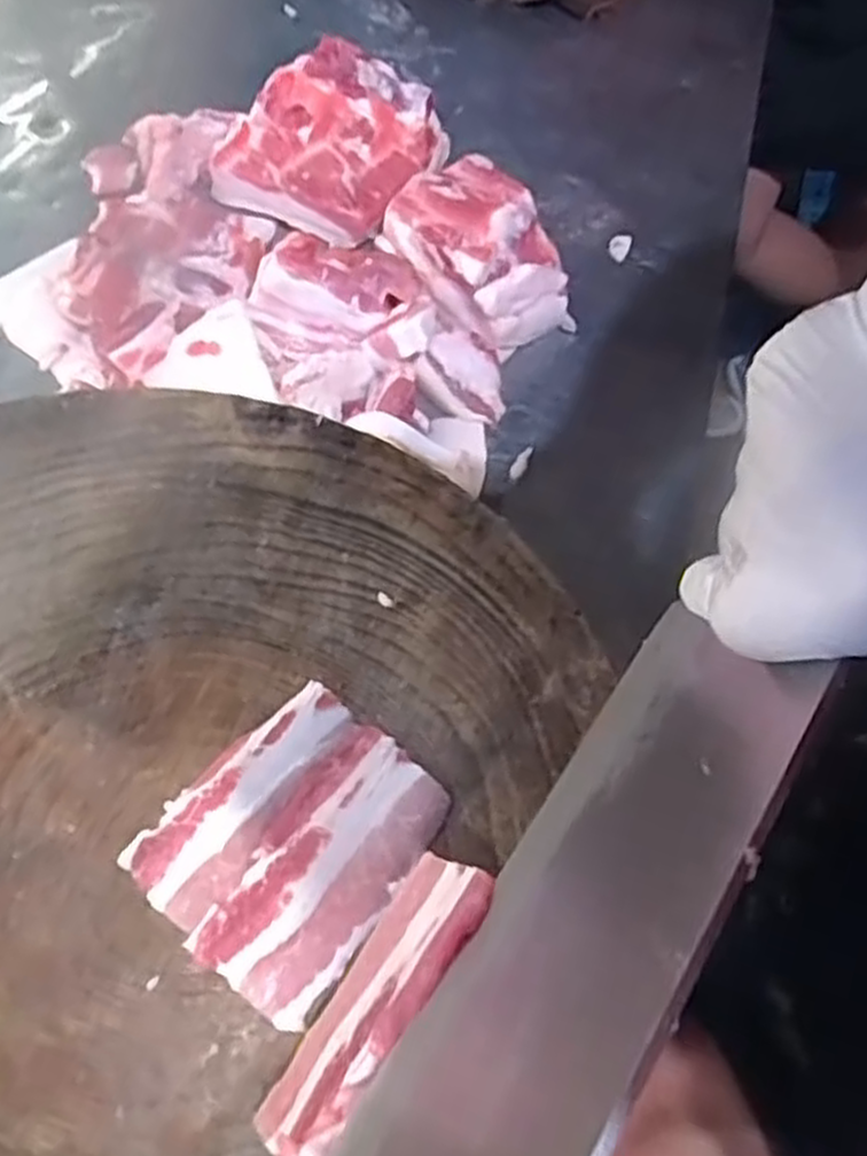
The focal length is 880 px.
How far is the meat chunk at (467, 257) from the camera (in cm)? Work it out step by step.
Edge pixels: (420, 173), (549, 331)
Actual size ≈ 12.9 cm
Apparent size = √((549 - 420)² + (331 - 173)²) = 204 px
Distance from the camera = focal length · actual size / apparent size = 880 · 12.9 / 204 = 55.6 cm
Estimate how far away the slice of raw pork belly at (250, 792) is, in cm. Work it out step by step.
Edge pixels: (148, 901), (344, 705)
Actual size ≈ 10.1 cm
Apparent size = √((344 - 148)² + (901 - 705)²) = 277 px
Distance from the camera = focal length · actual size / apparent size = 880 · 10.1 / 277 = 32.1 cm
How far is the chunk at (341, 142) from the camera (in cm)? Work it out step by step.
Edge pixels: (392, 68), (279, 221)
Actual size ≈ 12.6 cm
Apparent size = √((392 - 279)² + (221 - 68)²) = 190 px
Distance from the camera = focal length · actual size / apparent size = 880 · 12.6 / 190 = 58.4 cm
